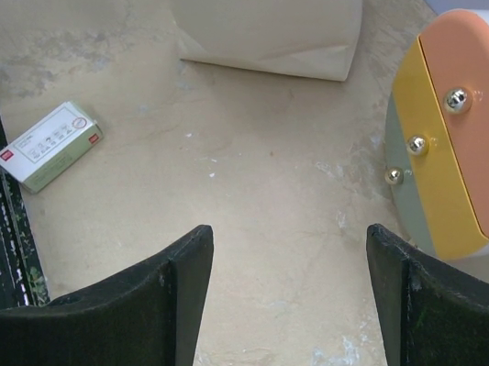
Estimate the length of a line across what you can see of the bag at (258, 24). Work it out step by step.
Physical span ≈ 25.3 cm
Edges: (177, 24), (360, 24)
Span in pixels = 360 − 177 = 183 px
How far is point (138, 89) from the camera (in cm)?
53.2
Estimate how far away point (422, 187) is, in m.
0.376
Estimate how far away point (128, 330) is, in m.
0.073
